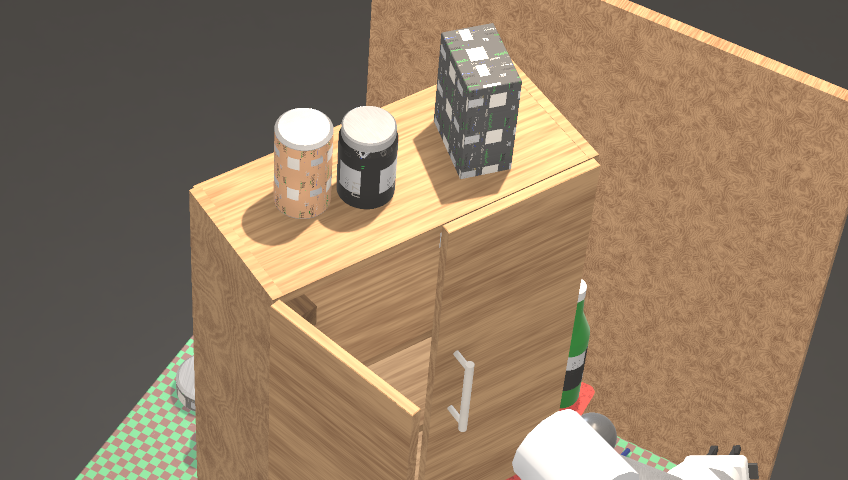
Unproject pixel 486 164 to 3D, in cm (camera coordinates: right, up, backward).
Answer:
(7.3, 8.8, -268.6)

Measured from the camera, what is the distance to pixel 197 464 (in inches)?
120.46

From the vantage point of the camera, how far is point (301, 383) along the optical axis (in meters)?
2.60

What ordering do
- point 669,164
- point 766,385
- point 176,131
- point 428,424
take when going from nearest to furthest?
point 428,424
point 669,164
point 766,385
point 176,131

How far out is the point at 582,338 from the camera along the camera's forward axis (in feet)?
10.22

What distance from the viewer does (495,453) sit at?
10.048 feet

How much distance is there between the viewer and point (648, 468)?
2827mm

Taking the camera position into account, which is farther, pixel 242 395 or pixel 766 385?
pixel 766 385

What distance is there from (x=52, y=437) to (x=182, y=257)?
0.47 meters

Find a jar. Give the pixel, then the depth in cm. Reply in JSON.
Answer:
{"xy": [367, 157], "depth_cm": 258.0}

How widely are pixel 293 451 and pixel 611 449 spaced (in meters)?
0.39

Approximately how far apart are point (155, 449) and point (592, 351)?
850 millimetres

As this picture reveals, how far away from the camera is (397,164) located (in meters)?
2.70

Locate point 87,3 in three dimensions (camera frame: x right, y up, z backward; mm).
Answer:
(-691, 486, -4729)

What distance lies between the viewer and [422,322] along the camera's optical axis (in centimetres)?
279.4

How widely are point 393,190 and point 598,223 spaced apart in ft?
2.88

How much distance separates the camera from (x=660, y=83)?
3216 mm

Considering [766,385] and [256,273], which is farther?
[766,385]
